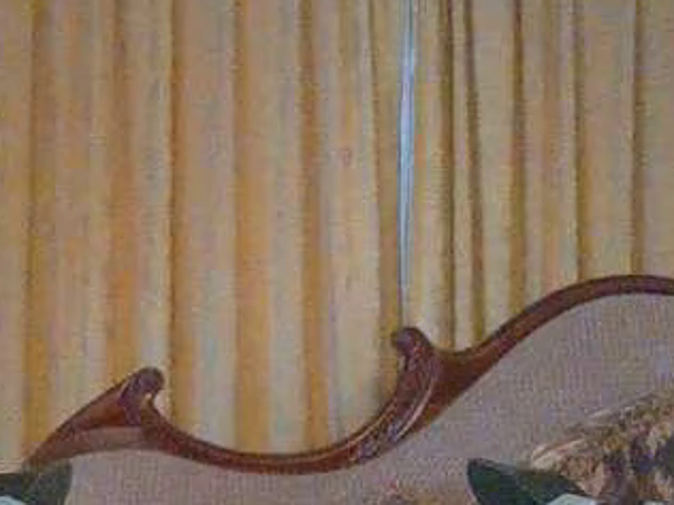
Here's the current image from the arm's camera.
Input: What is the depth separation between point (x=352, y=448) and point (x=124, y=346), the farther of the two, in m? Roughly is fine. Answer in JSON.
Output: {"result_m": 0.4}
Input: What is the depth separation between point (x=372, y=501) and point (x=167, y=226), the farther of the two, in m? Roughly is fine. Answer in JSON.
Output: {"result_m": 0.6}
Input: What's the camera depth reading for point (x=56, y=246), in m? Roughly is fine. Answer in JSON.
Output: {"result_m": 2.1}
Input: Where along the depth axis is point (x=24, y=331), counting from the camera, in m? Roughly is fine. Answer in JSON.
Output: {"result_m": 2.1}
Input: At what distance from the camera does point (x=540, y=28) appear, in m? Roughly is fine. Answer in JSON.
Output: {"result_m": 2.5}
Input: Can you measure point (x=352, y=448) to point (x=372, y=501), in m? Roughly is fine. Answer in JSON.
Output: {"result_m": 0.2}
